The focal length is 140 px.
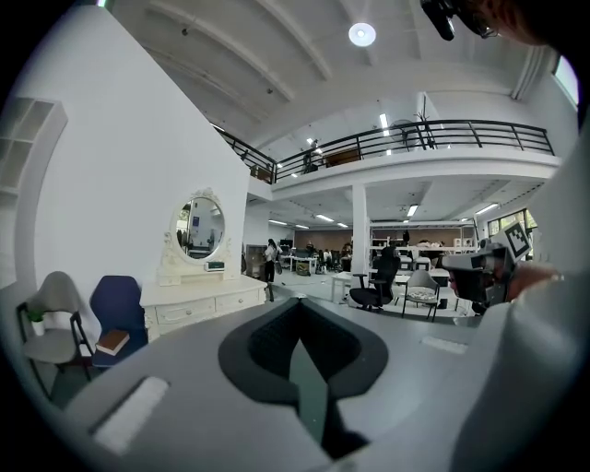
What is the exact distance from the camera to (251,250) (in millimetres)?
4580

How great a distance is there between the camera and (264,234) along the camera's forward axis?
16.719 ft

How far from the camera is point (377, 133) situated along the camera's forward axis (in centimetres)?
246.4

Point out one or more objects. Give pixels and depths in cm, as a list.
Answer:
- dressing table [199, 294]: 77.5 cm

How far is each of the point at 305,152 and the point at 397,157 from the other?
2.320 meters

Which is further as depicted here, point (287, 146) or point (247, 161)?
point (287, 146)

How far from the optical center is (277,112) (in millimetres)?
3785

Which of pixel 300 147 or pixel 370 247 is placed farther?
pixel 300 147

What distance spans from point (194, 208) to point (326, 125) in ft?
17.113

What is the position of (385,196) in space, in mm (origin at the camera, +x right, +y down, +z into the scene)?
(2359, -1043, 3270)

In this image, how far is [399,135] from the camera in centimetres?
209.7

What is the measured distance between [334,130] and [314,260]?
17.287 ft

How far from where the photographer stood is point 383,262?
1.945 m

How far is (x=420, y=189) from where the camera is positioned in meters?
2.591

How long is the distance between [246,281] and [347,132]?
5.659 m

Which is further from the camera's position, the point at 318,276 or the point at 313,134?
the point at 318,276

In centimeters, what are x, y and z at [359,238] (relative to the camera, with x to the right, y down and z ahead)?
(112.5, 4.6, 240.5)

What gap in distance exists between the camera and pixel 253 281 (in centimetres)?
124.6
